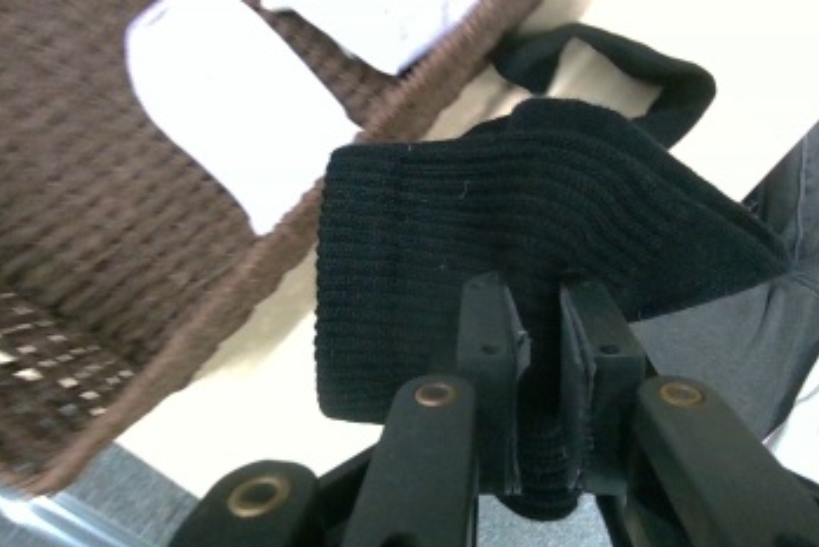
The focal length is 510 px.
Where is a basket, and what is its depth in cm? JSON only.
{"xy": [130, 266], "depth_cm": 29.6}
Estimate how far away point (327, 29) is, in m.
0.27
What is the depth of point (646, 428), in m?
0.07
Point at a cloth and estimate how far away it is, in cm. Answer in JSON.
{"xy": [231, 92], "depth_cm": 28.5}
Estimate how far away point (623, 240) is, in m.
0.13
